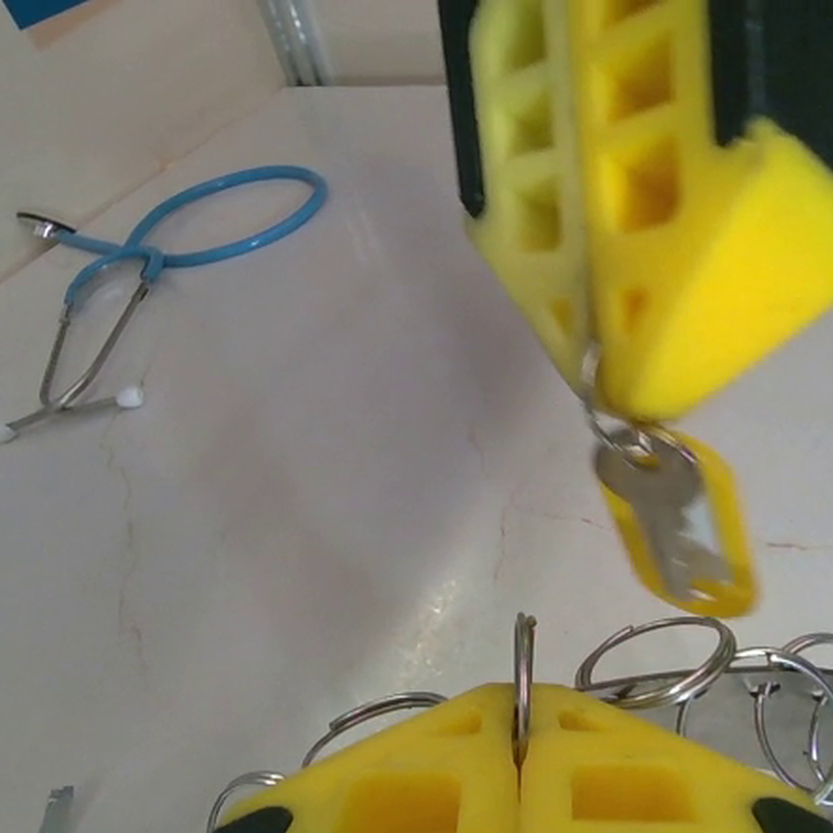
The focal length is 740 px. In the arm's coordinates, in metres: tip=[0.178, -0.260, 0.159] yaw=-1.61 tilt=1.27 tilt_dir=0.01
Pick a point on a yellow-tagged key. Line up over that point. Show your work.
Yellow-tagged key: at (670, 518)
Going straight down, the gripper lands: below the picture
Offset right in the picture ≈ 0.022 m
Offset up in the picture ≈ 0.024 m
Picture right, in the arm's axes = (cos(yaw), sin(yaw)) = (cos(-1.61), sin(-1.61)) = (-0.039, -0.999)
Picture up, in the arm's axes = (-sin(yaw), cos(yaw)) = (0.999, -0.039)
Move = offset right * picture right + offset up * picture up = 0.022 * (-0.039, -0.999) + 0.024 * (0.999, -0.039) = (0.023, -0.023) m
Target = tip + move = (0.178, -0.260) + (0.023, -0.023) = (0.201, -0.283) m
Length of the move = sqrt(0.023^2 + (-0.023)^2) = 0.033 m
Lined up to begin with (within 0.02 m)? 0.033 >= 0.02, so no
